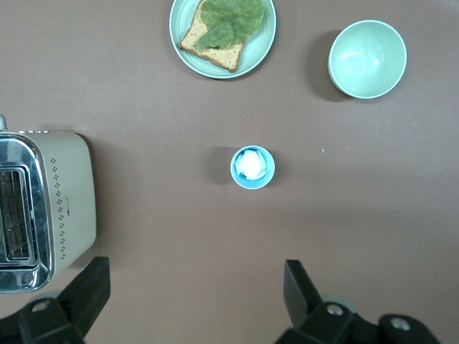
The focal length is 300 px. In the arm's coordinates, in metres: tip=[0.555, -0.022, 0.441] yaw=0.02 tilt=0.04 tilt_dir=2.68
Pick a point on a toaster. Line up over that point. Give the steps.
Toaster: at (35, 173)
Spot straight below the gripper: (219, 178)
Error right in the picture ≈ -0.269 m
Error up in the picture ≈ 0.031 m
Picture right, in the arm's axes = (cos(yaw), sin(yaw)) = (cos(0.02), sin(0.02)) = (1.000, 0.020)
Picture up, in the arm's axes = (-sin(yaw), cos(yaw)) = (-0.020, 1.000)
Move = error right × picture right + error up × picture up = -0.269 × (1.000, 0.020) + 0.031 × (-0.020, 1.000) = (-0.270, 0.026) m
New position = tip + move = (0.555, -0.022) + (-0.270, 0.026) = (0.285, 0.004) m
Length of the move = √((-0.270)² + 0.026²) = 0.271 m
Lined up to begin with (within 0.02 m)? 0.271 ≥ 0.02, so no
